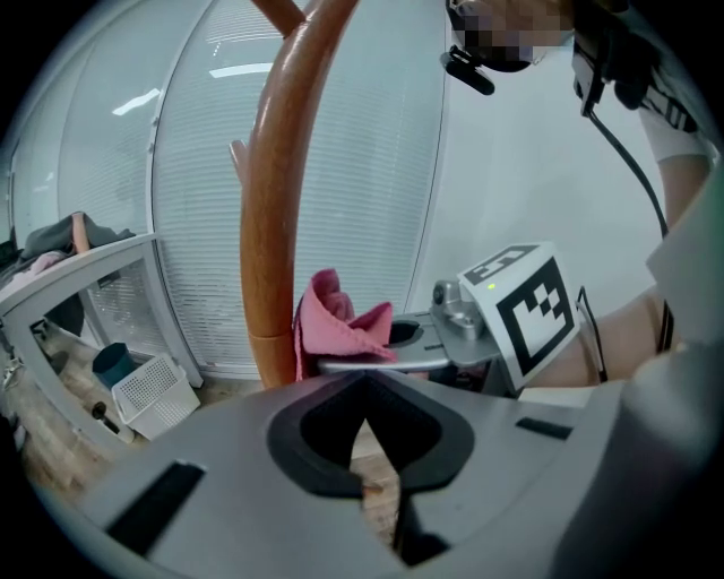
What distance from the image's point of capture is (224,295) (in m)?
0.51

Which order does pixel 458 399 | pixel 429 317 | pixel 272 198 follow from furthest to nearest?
pixel 429 317 > pixel 272 198 > pixel 458 399

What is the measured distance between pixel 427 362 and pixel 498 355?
0.05 metres

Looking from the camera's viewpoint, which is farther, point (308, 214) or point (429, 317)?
point (308, 214)

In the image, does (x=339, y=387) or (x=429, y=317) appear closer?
(x=339, y=387)

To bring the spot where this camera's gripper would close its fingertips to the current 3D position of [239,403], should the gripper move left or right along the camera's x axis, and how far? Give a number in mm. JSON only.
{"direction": "left", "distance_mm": 59}

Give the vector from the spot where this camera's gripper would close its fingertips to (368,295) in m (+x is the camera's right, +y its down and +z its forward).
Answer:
(0.014, -0.020, 0.559)

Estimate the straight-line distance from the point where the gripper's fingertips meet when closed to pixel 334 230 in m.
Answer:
0.50

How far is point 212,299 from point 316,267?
401 millimetres

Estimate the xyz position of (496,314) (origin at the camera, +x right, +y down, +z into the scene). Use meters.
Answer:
(0.078, 0.016, 0.085)

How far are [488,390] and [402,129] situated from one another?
74.3 centimetres

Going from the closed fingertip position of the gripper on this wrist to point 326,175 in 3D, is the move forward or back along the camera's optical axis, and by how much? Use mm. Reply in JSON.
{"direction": "forward", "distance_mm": 362}

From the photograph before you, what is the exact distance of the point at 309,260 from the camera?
55.1 centimetres

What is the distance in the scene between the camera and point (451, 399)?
2.44 inches

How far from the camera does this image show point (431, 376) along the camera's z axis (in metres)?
0.10

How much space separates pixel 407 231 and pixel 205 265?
28.82 inches

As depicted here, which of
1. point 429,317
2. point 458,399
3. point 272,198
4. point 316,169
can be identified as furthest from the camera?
point 316,169

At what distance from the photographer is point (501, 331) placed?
84 millimetres

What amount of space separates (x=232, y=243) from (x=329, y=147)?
0.43 metres

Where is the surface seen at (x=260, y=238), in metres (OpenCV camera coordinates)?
(-0.068, -0.033, 0.102)

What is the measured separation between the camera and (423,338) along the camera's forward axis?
12.3cm

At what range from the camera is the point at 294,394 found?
0.07 m

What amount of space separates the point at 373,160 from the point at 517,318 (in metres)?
0.61

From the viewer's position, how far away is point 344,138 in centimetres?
44.2

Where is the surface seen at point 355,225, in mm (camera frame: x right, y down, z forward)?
(-23, -208, 557)

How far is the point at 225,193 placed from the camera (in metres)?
0.40

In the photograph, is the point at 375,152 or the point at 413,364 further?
the point at 375,152
